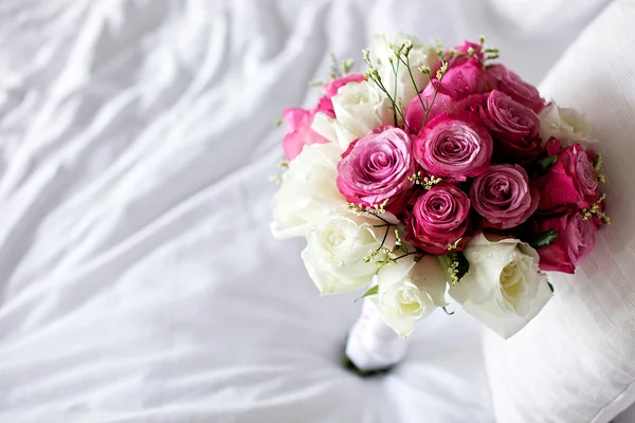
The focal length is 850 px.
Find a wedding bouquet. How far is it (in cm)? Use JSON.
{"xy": [437, 189], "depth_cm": 54.6}
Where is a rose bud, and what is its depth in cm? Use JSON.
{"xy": [377, 168], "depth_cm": 55.5}
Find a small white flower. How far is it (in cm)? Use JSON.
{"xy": [502, 284], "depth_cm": 55.3}
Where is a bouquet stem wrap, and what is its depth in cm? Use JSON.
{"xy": [374, 342], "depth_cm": 72.9}
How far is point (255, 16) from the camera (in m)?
1.003
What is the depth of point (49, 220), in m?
0.839
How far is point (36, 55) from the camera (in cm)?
97.6
